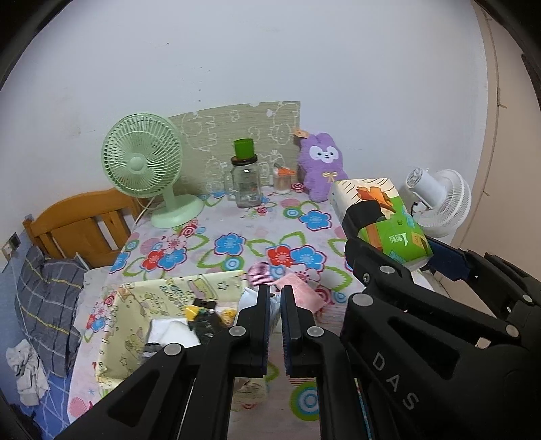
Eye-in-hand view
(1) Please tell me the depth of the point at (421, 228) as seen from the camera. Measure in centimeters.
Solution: 66.5 cm
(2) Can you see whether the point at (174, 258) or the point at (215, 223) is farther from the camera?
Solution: the point at (215, 223)
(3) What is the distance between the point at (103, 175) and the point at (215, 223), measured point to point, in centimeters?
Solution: 49.8 cm
